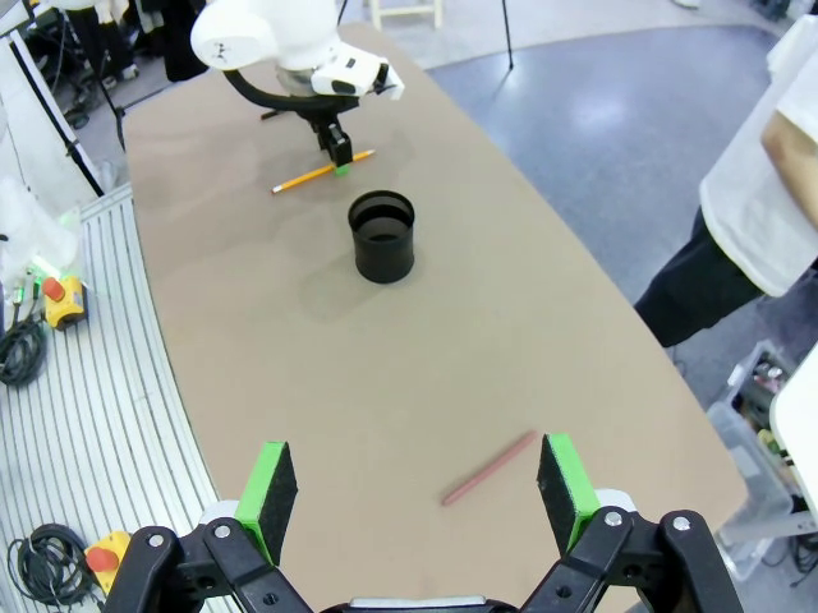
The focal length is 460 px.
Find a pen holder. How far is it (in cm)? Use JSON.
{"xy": [381, 216], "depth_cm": 61.3}
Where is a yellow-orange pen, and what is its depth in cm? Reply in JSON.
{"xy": [364, 153], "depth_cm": 72.8}
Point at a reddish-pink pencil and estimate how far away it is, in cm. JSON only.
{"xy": [529, 437], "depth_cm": 53.5}
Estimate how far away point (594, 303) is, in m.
0.614
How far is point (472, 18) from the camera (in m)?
2.610
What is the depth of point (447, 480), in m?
0.517
